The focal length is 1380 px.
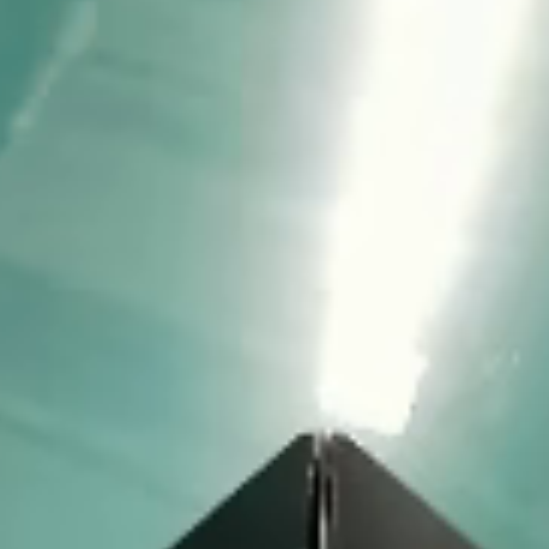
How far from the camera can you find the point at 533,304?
1.139 ft

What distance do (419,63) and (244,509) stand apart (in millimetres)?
222

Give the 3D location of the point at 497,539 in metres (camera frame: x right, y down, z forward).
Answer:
(0.059, 0.070, 0.364)

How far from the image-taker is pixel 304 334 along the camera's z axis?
0.38 m

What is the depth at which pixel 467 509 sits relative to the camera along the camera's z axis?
1.202ft

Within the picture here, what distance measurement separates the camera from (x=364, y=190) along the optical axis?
36.1 centimetres

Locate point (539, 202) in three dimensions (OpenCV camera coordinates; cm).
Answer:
(6.5, -1.8, 34.1)

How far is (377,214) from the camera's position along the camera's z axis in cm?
36.1

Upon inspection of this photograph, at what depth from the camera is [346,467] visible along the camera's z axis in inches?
6.26

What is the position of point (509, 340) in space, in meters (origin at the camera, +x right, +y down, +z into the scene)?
(0.060, 0.017, 0.352)

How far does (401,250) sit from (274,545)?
23.1 centimetres

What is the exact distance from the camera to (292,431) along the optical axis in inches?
15.15

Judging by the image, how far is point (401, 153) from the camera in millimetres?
355

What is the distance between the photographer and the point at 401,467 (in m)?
0.37
